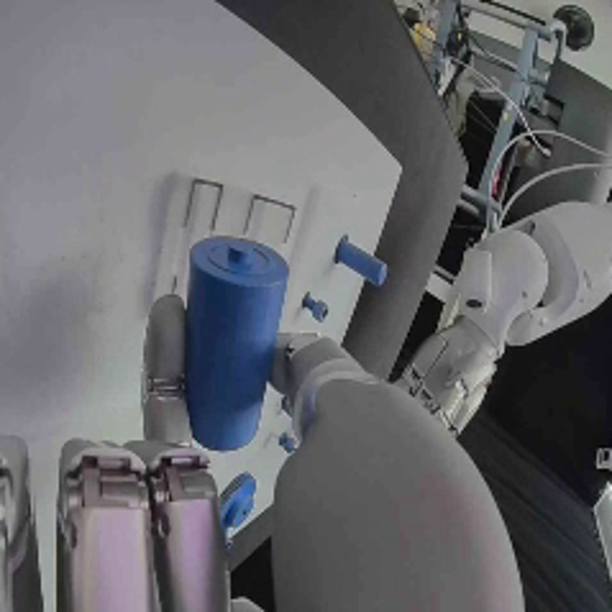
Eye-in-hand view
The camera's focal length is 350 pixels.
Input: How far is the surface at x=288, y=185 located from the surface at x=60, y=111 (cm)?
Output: about 14.2 centimeters
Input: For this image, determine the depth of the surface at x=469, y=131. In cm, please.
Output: about 193.7 centimeters
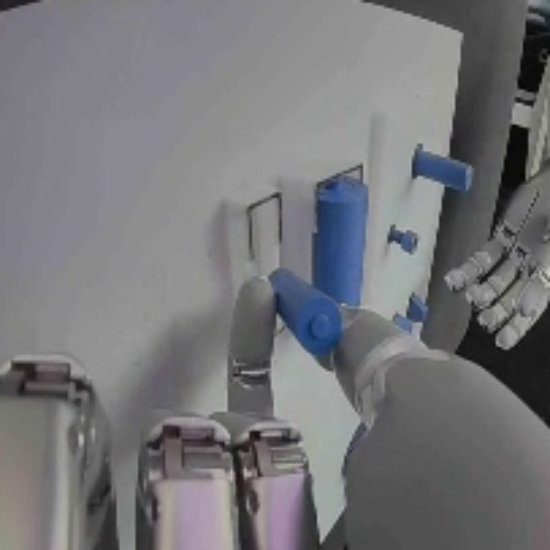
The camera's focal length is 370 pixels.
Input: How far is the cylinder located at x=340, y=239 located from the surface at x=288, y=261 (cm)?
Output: about 2.5 centimeters
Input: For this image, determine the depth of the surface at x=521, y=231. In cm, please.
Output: about 31.5 centimeters
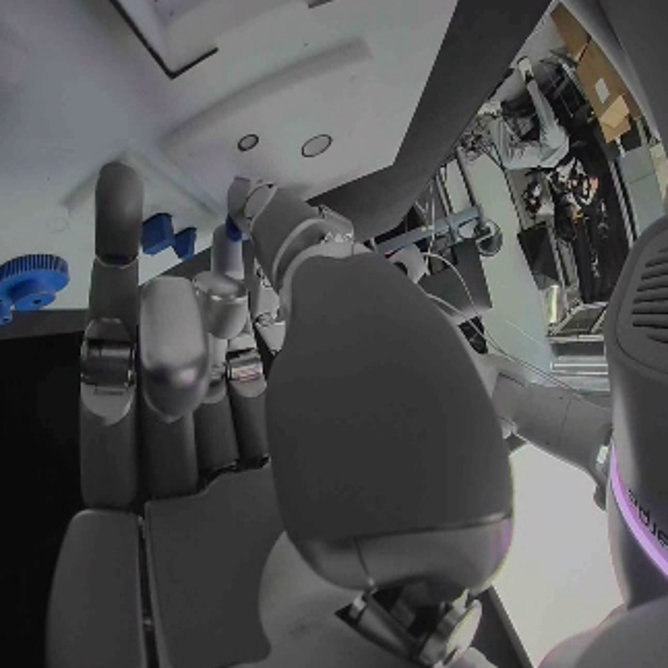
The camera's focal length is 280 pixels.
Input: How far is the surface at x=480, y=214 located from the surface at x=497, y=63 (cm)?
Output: about 139.3 centimeters
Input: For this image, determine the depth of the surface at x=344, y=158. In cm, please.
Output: about 20.6 centimeters
